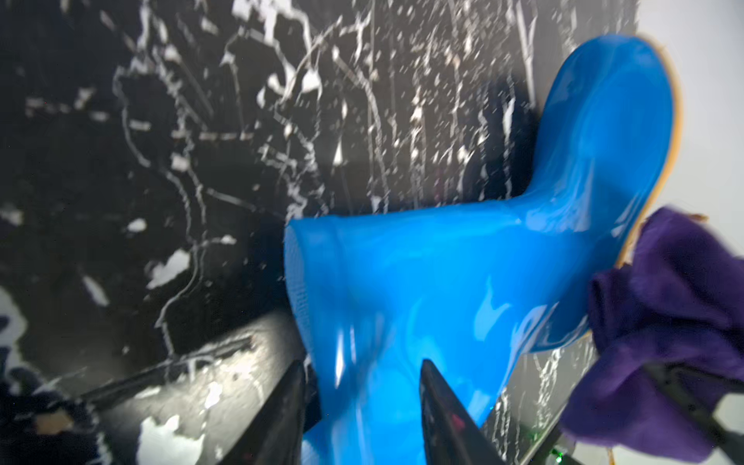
If this photo were flipped left-to-right, on which side would the purple cloth at x=667, y=304 appear, right or left? Format: JSON -> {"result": "left"}
After a left-right mirror of this image, would the part of the purple cloth at x=667, y=304 sit in the left or right half? Format: JSON -> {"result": "left"}
